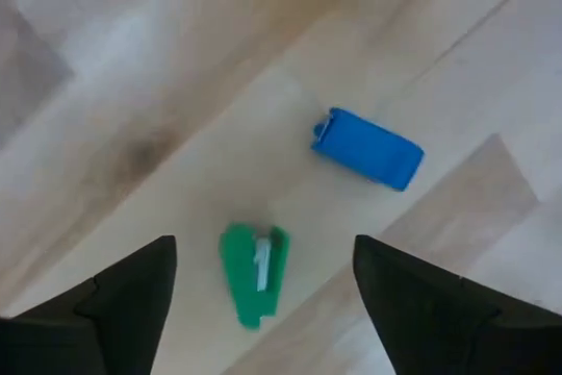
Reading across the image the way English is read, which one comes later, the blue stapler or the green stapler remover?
The blue stapler
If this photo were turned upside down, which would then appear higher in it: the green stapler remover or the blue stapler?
The green stapler remover
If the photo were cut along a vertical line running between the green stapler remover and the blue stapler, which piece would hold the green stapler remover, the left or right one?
Left
